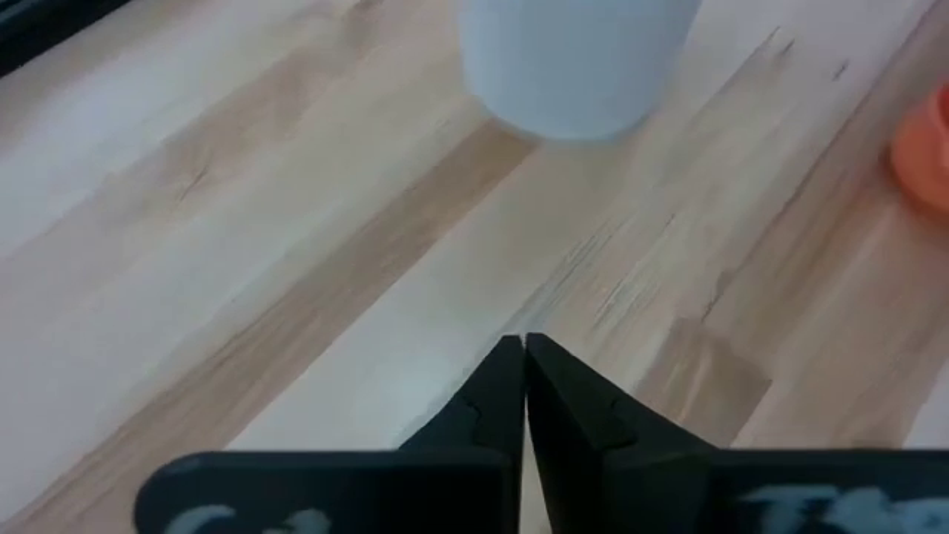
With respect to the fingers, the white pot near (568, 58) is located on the right.
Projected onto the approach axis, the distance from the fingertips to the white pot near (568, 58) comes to 9 centimetres.
